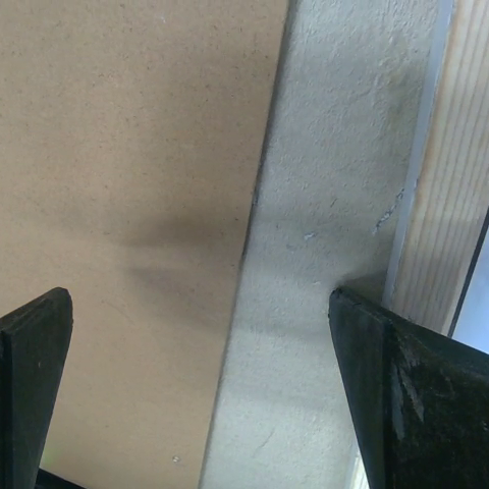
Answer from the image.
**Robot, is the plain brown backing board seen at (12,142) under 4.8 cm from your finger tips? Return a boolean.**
false

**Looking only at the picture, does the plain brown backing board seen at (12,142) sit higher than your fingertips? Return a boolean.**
true

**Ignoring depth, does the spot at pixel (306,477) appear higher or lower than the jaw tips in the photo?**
lower

